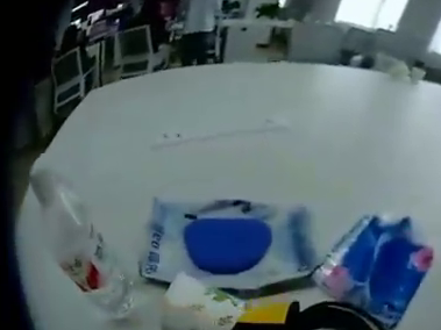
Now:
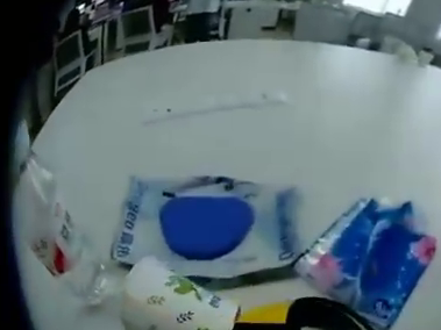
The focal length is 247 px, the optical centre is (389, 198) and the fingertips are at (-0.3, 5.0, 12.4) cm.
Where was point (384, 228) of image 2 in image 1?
[386, 241]
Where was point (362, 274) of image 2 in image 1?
[370, 281]
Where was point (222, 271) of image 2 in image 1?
[247, 283]
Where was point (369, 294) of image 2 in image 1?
[377, 298]
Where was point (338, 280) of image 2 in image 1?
[349, 287]
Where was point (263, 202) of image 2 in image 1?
[279, 222]
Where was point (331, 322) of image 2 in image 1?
[343, 322]
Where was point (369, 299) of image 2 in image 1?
[377, 302]
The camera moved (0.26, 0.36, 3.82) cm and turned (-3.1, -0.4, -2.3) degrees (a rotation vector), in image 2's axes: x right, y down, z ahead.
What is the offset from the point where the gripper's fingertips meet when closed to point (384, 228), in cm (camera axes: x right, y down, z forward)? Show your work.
In image 1: (386, 241)
Lens distortion: small
With the camera's turn undone = (386, 241) rotated by (3.1, 0.4, 2.3) degrees = (386, 227)
Parallax in x = 386 - 384 = 2 px, too small to triangulate
Estimated depth ≈ 25.6 cm
Right of the camera = (x - centre x) × depth / focal length = (384 - 389) × 25.6 / 247 = -0.5 cm
Down from the camera = (y - centre y) × depth / focal length = (228 - 198) × 25.6 / 247 = 3.1 cm
From the fingertips = (right, down, depth) - fingertips = (-0.5, 3.1, 25.6) - (-0.3, 5.0, 12.4) = (-0.2, -1.9, 13.2) cm
Would the fingertips close on that exact spot? no
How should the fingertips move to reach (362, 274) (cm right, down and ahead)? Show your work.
In image 1: (370, 281)
Lens distortion: small
With the camera's turn undone = (370, 281) rotated by (3.1, 0.4, 2.3) degrees = (369, 266)
Parallax in y = 266 - 274 = -8 px, too small to triangulate
Estimated depth ≈ 20.0 cm
Right of the camera ≈ -2.2 cm
Down from the camera ≈ 6.4 cm
From the fingertips = (right, down, depth) - fingertips = (-2.2, 6.4, 20.0) - (-0.3, 5.0, 12.4) = (-1.9, 1.4, 7.6) cm
Would the fingertips close on that exact spot? no
